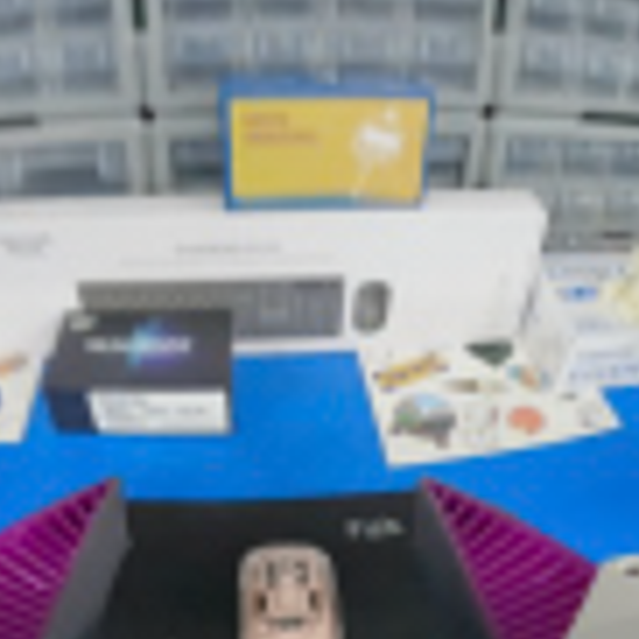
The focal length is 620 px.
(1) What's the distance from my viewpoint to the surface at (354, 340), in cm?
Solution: about 55 cm
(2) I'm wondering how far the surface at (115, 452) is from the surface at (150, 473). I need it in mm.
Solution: about 37 mm
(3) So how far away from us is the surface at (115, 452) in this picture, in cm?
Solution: about 45 cm
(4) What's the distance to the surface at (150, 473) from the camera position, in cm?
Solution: about 44 cm
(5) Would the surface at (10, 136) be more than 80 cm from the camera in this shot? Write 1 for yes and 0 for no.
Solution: 0
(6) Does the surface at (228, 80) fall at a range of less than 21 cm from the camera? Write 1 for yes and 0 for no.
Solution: 0
